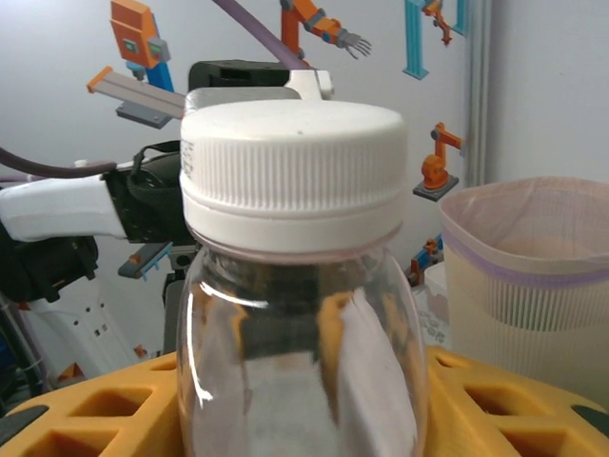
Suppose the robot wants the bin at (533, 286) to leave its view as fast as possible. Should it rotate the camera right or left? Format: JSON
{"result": "left"}
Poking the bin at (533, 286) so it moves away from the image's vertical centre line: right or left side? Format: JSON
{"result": "left"}
